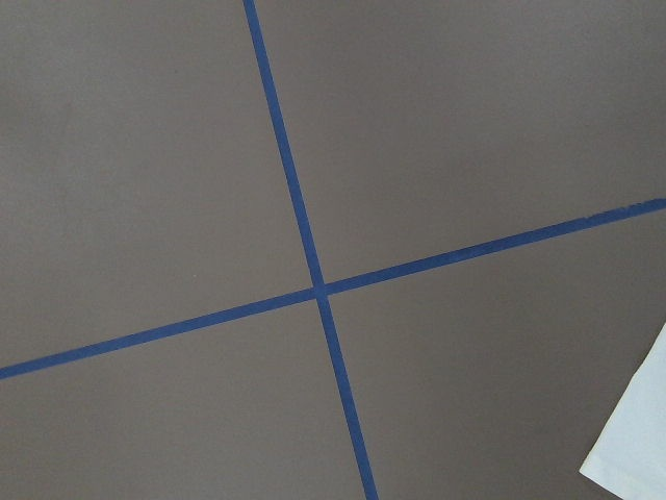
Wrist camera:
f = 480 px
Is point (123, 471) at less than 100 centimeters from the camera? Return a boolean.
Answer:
true
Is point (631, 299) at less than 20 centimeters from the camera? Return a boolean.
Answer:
false
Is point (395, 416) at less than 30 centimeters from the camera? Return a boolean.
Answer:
false
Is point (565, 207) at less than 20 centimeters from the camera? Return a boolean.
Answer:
false
